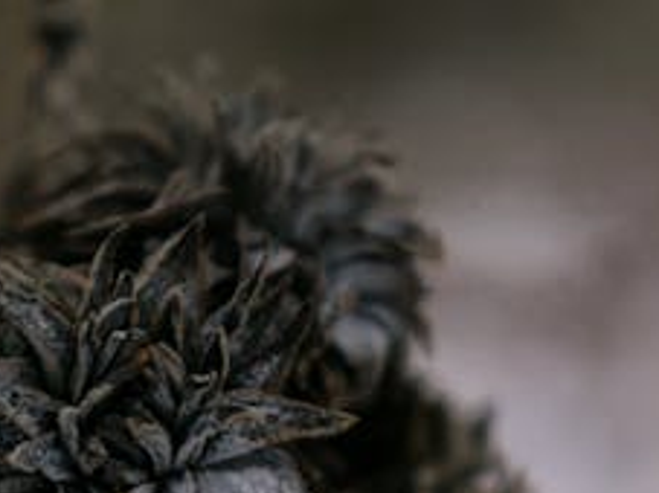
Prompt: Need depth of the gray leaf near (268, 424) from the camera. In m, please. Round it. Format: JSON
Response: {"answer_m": 0.13}

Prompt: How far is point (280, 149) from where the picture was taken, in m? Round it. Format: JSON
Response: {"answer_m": 0.15}

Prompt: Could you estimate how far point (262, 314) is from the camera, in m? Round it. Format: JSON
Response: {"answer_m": 0.14}

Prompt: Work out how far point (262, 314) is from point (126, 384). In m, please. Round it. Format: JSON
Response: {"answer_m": 0.01}

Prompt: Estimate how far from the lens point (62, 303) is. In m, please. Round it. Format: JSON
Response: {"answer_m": 0.14}

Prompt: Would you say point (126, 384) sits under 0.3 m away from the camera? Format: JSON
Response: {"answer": true}

